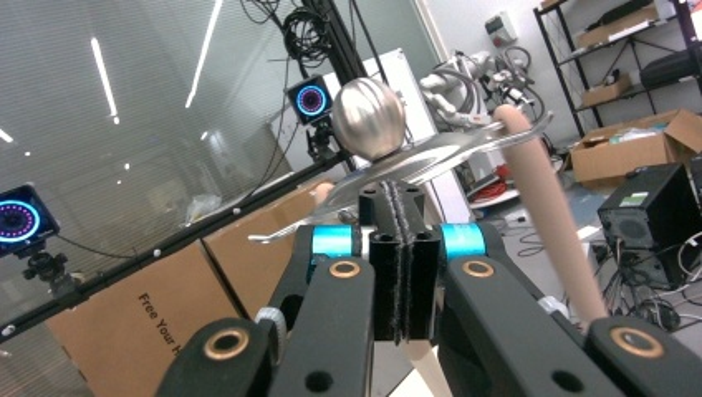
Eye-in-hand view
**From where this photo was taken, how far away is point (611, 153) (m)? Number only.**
2.25

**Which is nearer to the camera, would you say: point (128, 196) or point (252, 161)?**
point (128, 196)

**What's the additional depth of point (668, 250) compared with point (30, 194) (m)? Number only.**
0.53

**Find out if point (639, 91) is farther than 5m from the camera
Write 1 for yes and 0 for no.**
0

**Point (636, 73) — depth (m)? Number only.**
2.60

